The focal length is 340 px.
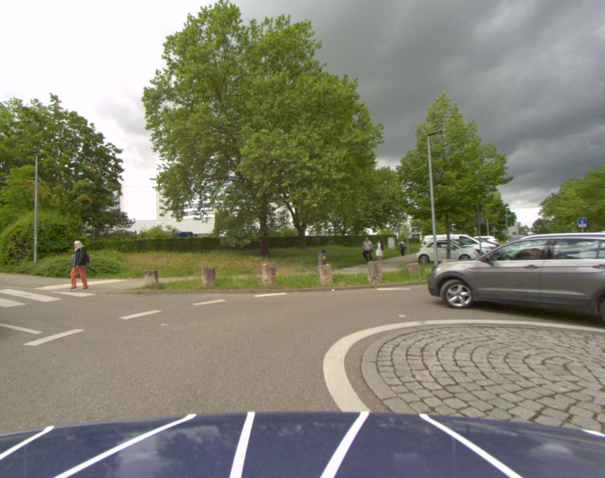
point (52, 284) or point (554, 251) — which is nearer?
point (554, 251)

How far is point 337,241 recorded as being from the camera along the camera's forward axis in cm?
4261

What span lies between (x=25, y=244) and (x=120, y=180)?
16952mm

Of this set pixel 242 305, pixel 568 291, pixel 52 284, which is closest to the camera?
pixel 568 291

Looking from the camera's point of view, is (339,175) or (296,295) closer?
(296,295)

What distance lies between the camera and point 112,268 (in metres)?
15.2

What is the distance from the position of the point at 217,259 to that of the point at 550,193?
8935 cm

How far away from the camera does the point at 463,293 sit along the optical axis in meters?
7.96

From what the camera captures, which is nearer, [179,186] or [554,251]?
[554,251]

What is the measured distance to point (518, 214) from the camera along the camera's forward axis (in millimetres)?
87546

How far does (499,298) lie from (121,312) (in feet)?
27.5

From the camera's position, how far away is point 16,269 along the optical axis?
15.7 meters

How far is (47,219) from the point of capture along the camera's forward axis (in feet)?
54.6

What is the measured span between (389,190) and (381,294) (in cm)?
3668

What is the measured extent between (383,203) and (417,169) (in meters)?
27.5

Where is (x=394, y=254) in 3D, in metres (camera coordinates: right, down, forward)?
(7.68, 1.38, 31.02)

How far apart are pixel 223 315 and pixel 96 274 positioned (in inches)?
390

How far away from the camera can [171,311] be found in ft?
26.2

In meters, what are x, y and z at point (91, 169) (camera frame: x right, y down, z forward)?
(-18.08, -5.99, 26.36)

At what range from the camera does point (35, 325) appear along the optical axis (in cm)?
628

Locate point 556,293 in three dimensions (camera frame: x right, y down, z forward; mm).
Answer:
(4328, 953, 6621)

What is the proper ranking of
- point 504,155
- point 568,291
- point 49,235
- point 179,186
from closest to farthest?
point 568,291, point 49,235, point 504,155, point 179,186

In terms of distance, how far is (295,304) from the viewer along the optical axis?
8630 mm
